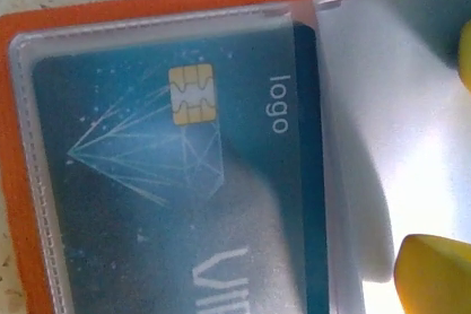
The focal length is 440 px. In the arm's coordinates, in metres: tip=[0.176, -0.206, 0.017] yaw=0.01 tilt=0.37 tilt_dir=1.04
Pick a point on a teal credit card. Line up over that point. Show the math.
Teal credit card: at (182, 141)
Spot straight below the gripper: (176, 256)
Offset right in the picture: about 0.001 m
Offset up in the picture: about 0.026 m
Picture right, in the arm's axes = (cos(yaw), sin(yaw)) = (cos(0.01), sin(0.01)) = (1.000, 0.010)
Picture up, in the arm's axes = (-sin(yaw), cos(yaw)) = (-0.010, 1.000)
Move = offset right * picture right + offset up * picture up = 0.001 * (1.000, 0.010) + 0.026 * (-0.010, 1.000) = (0.001, 0.026) m
Goal = tip + move = (0.176, -0.206) + (0.001, 0.026) = (0.177, -0.180) m
Distance to move = sqrt(0.001^2 + 0.026^2) = 0.026 m
Lined up already (within 0.02 m)? 0.026 >= 0.02, so no
